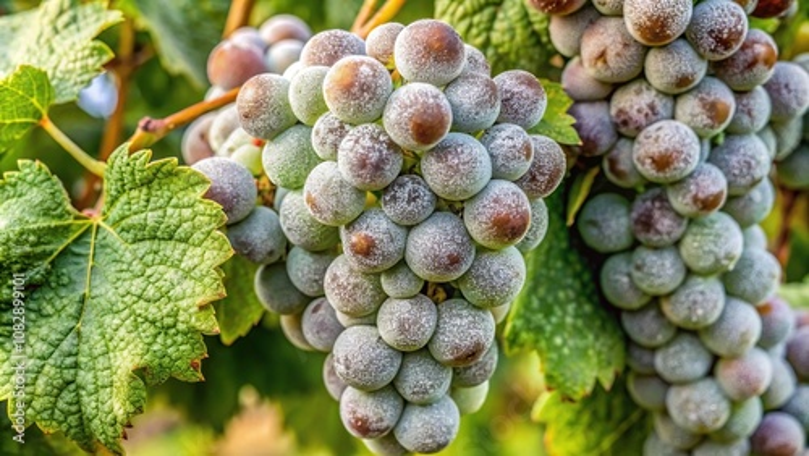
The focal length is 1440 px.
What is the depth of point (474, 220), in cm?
31.0
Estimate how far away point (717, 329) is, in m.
0.377
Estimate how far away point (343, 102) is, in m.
0.309
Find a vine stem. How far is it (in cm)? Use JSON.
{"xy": [73, 147], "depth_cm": 37.4}
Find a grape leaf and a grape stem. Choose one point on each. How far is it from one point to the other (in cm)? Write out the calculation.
Grape leaf: pixel (565, 314), depth ≈ 38.0 cm
Grape stem: pixel (175, 120), depth ≈ 37.0 cm
Offset in the image plane ≈ 11.3 cm
Depth offset = 38.0 − 37.0 = 1.0 cm
Total distance = √(offset in the image plane² + depth offset²) = √(11.3² + 1.0²) = 11.3 cm
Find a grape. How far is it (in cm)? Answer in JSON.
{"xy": [429, 52], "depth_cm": 30.8}
